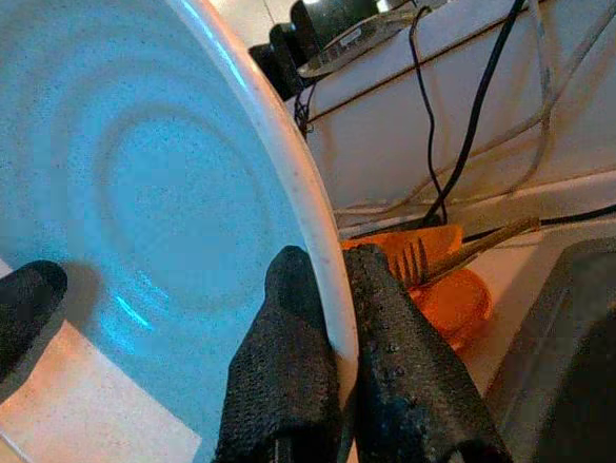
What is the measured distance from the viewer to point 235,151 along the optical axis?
106 mm

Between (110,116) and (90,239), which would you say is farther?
(90,239)

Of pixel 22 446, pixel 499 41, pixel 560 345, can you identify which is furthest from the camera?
pixel 499 41

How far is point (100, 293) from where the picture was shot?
152 mm

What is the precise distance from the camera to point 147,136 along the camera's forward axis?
4.73 inches

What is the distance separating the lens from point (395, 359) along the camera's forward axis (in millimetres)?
62

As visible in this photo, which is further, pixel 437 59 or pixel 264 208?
pixel 437 59

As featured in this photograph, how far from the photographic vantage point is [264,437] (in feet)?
0.175

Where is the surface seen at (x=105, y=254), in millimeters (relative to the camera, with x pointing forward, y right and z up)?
(149, -72, -8)

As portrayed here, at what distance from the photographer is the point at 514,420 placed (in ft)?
0.719

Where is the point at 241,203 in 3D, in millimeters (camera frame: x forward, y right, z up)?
(113, -18, 8)

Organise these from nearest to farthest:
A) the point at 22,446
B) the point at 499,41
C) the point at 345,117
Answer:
the point at 22,446
the point at 499,41
the point at 345,117

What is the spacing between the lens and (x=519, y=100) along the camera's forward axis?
0.381 m

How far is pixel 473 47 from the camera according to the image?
382mm

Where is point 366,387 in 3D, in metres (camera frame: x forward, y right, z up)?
(0.063, 0.009, -0.023)

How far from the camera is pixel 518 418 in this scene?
0.220 m

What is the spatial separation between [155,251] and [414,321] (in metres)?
0.101

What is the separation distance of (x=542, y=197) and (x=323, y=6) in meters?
0.372

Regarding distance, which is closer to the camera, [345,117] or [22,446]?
[22,446]

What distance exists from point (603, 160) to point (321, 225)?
0.407m

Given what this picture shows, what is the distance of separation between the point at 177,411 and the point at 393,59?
39.7 cm

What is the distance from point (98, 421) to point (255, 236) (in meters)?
0.089

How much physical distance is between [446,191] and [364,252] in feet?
1.148
